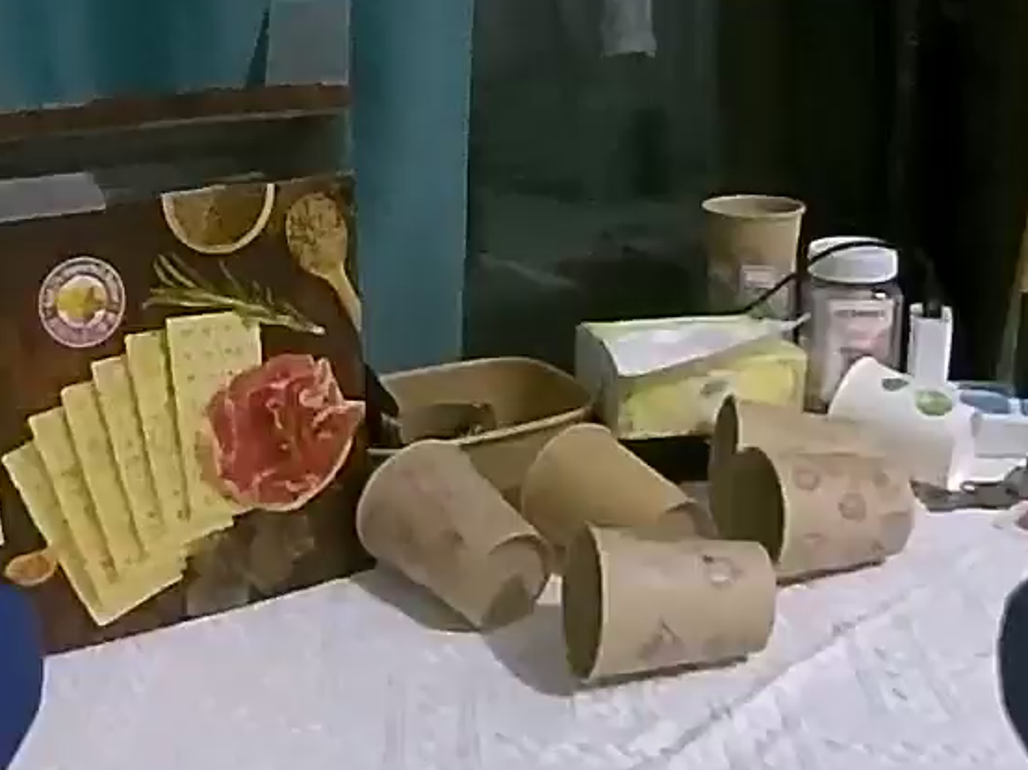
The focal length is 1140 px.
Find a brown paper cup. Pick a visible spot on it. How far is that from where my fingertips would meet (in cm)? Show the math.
Where the fingertips would meet: at (513, 546), depth ≈ 13.1 cm
Brown paper cup: at (431, 518), depth ≈ 54.6 cm
Forward = object depth − fingertip depth = 54.6 − 13.1 = 41.5 cm
Right of the fingertips ≈ -4.1 cm
Down from the fingertips ≈ 9.7 cm
Total distance = √(forward² + right² + down²) = √(41.5² + (-4.1)² + 9.7²) = 42.8 cm
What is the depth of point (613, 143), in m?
1.54
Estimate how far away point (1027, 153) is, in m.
1.12
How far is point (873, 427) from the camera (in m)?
0.66
